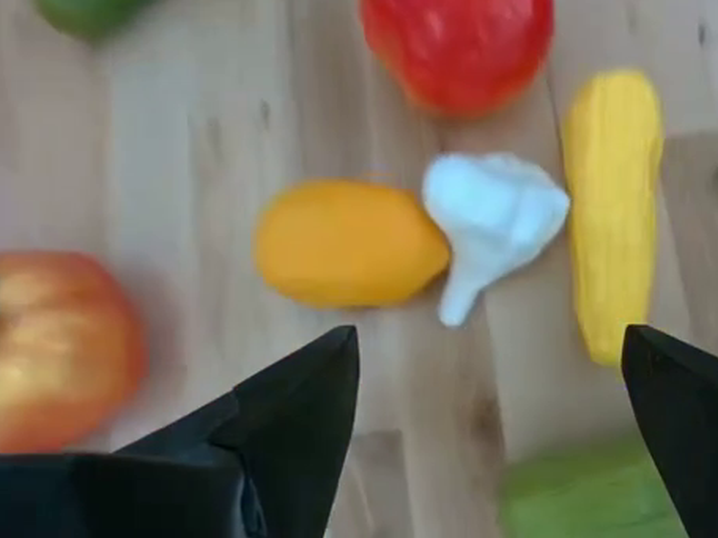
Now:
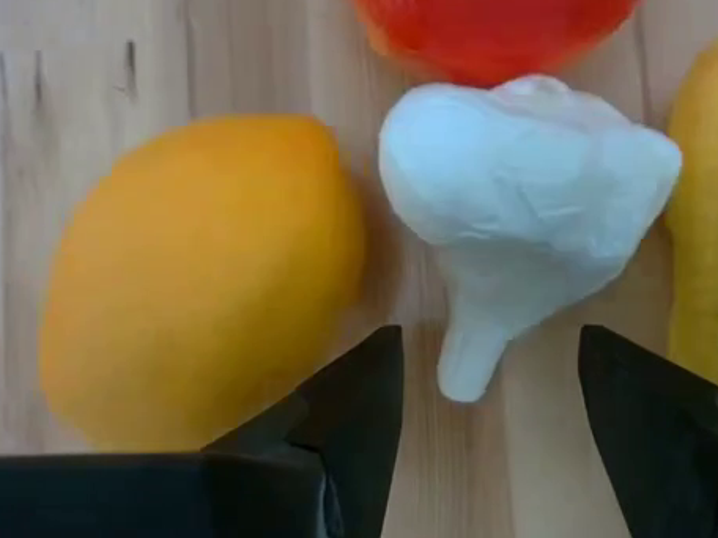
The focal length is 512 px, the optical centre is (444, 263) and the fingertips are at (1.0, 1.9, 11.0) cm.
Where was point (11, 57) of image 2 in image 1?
[195, 116]
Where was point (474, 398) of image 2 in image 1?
[459, 323]
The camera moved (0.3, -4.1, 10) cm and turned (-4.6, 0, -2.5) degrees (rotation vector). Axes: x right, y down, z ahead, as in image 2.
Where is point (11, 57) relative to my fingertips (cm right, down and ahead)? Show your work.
Same point in image 1: (195, 116)
Lens distortion: small
With the camera's turn undone = (195, 116) rotated by (4.6, 0, 2.5) degrees = (196, 59)
Disparity in x = 196 - 11 = 185 px
Pixels from centre = 196 - 444 = -248 px
Depth = (focal length × move right - pixels from centre × move ahead) / disparity = (512 × 0.3 - (-248) × 10) / 185 = (153.6 - (-2480)) / 185 = 2633.6 / 185 = 14.2 cm
Right of the camera ≈ -12.2 cm
Down from the camera ≈ -5.8 cm
Offset = (right, down, depth) - fingertips = (-12.2, -5.8, 14.2) - (1.0, 1.9, 11.0) = (-13.2, -7.7, 3.2) cm
Is that point where the fingertips would close? no
